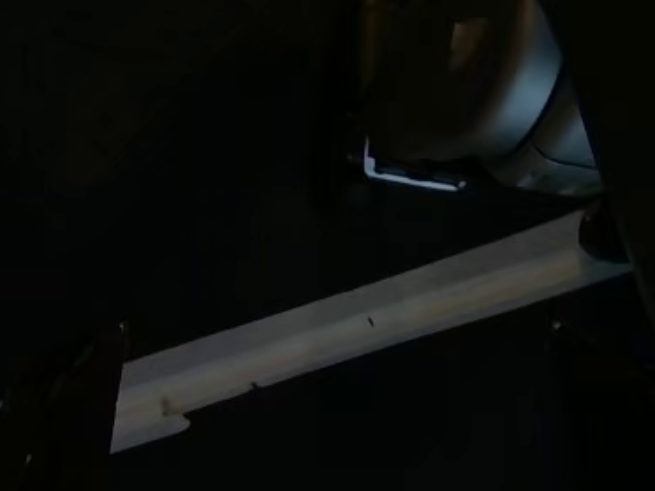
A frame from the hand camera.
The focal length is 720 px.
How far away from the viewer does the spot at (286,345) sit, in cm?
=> 63.8cm
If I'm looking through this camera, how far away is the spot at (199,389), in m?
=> 0.627m
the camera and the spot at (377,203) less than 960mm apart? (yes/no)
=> yes
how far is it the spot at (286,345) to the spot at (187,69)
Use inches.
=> 9.9in
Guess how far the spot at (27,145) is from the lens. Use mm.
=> 532mm
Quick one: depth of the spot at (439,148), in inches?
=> 11.3in
